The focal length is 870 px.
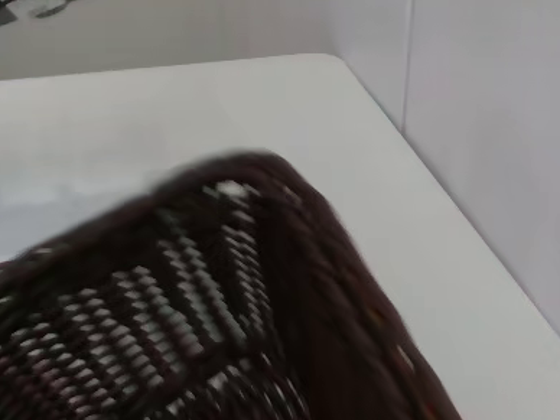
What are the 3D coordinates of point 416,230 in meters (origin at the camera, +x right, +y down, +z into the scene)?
(0.095, 0.014, 0.606)

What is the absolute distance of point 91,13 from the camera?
107.9 centimetres

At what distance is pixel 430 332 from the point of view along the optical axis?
0.522 metres

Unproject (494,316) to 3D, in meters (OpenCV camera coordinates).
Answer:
(0.130, 0.065, 0.523)

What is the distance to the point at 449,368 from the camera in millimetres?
494

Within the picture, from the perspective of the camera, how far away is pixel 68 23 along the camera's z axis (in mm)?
1079

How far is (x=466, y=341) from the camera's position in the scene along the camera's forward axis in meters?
0.512

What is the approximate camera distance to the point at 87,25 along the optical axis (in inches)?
42.70

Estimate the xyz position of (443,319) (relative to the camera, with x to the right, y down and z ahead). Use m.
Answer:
(0.101, 0.067, 0.530)

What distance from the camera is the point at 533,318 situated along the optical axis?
51.7 centimetres

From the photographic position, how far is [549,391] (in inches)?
18.46

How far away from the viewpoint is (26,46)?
1080mm
